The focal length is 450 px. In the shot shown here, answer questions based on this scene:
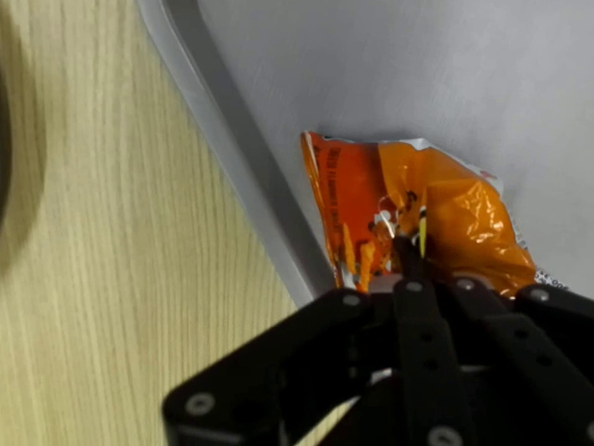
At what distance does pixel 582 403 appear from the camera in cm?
7.3

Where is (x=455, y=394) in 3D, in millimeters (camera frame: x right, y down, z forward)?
(27, 29, 76)

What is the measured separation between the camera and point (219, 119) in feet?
0.63

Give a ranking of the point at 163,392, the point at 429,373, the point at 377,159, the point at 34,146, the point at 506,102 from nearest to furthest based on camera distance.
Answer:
the point at 429,373
the point at 377,159
the point at 506,102
the point at 34,146
the point at 163,392

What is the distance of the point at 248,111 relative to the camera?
20.4 cm

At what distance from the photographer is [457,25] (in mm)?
187

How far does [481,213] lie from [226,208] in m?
0.12

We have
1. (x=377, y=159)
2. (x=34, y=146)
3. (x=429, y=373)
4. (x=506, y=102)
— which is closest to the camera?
(x=429, y=373)

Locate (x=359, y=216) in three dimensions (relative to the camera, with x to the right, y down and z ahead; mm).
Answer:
(24, -2, 170)

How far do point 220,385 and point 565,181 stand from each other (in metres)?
0.19

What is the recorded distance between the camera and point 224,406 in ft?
0.28

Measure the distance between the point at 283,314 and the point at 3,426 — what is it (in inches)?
6.72

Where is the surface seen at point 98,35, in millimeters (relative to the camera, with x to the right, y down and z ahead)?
(-86, -81, 202)

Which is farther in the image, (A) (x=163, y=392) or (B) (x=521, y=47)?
(A) (x=163, y=392)

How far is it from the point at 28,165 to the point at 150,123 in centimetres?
6.2

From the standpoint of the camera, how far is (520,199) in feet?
0.68

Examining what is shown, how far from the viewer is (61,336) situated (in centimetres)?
24.7

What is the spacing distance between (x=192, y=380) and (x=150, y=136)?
5.81 inches

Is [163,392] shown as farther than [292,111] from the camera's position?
Yes

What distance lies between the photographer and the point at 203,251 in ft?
0.75

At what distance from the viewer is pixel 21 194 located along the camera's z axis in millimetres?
225

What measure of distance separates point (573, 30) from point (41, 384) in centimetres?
31.5

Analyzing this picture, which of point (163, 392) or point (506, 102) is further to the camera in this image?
point (163, 392)
